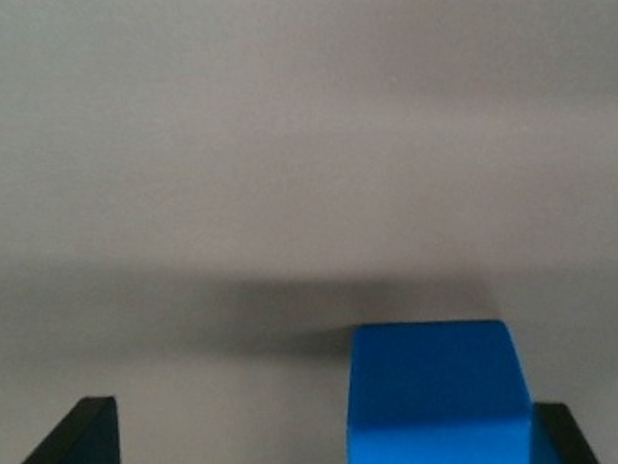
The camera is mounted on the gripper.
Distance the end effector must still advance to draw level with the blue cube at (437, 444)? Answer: Approximately 10 mm.
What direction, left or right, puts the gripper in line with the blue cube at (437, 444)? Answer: From what I can see, right.
